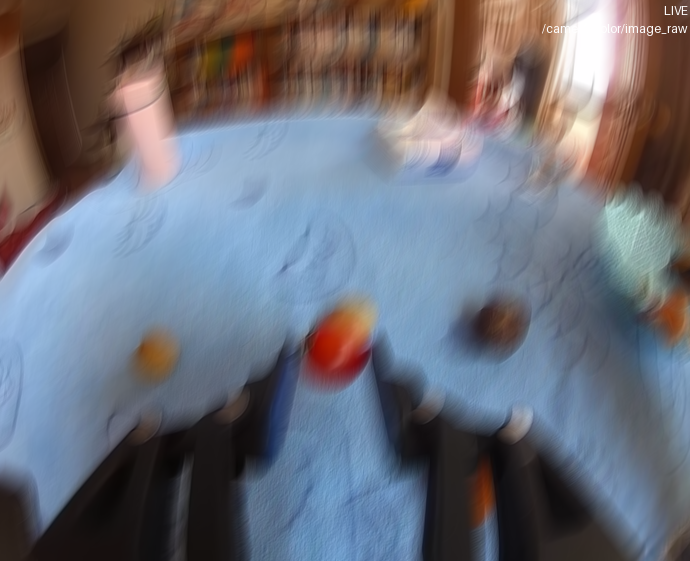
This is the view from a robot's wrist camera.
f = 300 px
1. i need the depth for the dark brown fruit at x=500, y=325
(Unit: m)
0.173 metres
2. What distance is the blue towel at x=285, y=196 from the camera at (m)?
0.294 metres
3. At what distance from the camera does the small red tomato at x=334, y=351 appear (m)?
0.110 metres
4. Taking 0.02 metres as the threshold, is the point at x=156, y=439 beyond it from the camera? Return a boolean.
true
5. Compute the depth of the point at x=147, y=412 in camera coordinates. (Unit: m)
0.137 metres
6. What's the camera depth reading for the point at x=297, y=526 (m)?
0.103 metres
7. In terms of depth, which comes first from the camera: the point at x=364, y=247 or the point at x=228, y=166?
the point at x=364, y=247
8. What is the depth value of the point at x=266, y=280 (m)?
0.218 metres
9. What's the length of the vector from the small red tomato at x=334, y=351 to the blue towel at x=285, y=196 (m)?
0.224 metres
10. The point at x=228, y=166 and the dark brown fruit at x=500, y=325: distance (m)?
0.366 metres
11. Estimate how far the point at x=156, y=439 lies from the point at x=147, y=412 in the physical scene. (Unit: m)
0.115 metres
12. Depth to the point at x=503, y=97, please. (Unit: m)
2.267 metres
